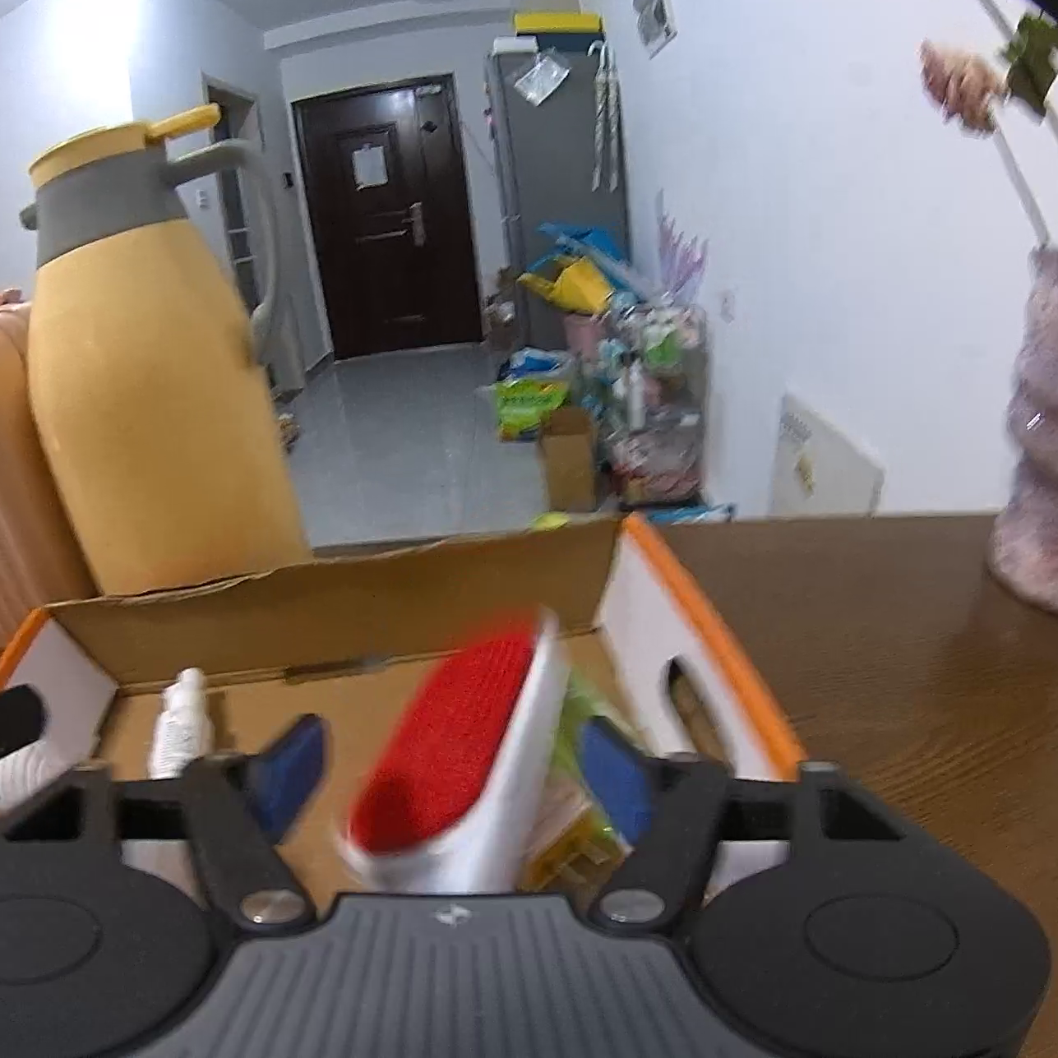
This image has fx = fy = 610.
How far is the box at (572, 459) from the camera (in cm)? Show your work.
Real size ≈ 17.8 cm
Opposite edges: (540, 459), (593, 459)
Size in pixels = 593 − 540 = 53 px
Depth = focal length × real size ÷ size in pixels = 610 × 17.8 ÷ 53 = 204.9 cm
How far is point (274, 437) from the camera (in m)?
0.337
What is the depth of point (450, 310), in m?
4.115
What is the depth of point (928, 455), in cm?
69.9
